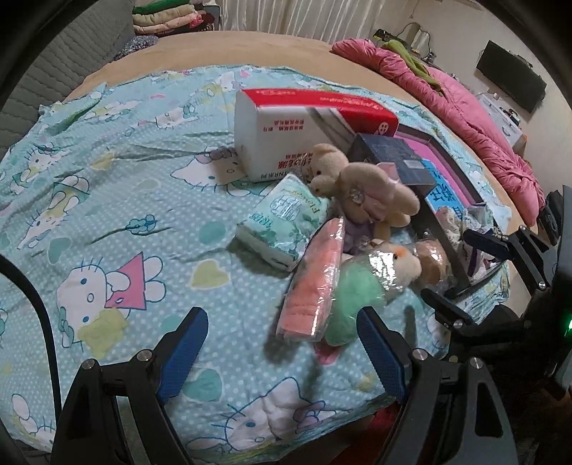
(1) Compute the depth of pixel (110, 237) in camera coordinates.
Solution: 5.7 in.
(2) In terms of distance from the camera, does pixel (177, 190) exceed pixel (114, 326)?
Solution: Yes.
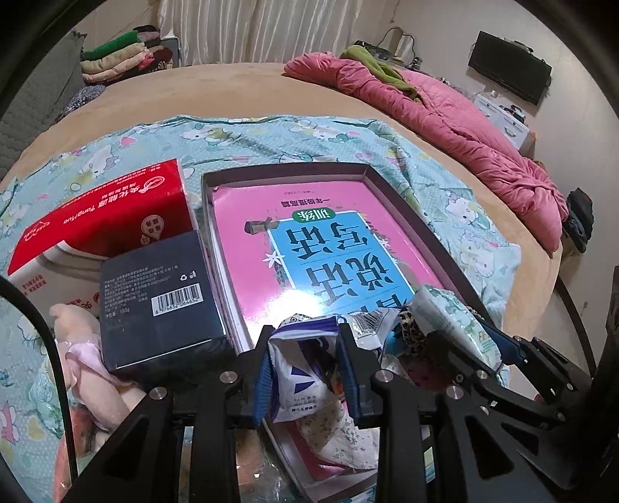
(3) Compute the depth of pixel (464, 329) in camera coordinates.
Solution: 4.5 in.
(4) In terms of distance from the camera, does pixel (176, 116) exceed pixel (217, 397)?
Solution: Yes.
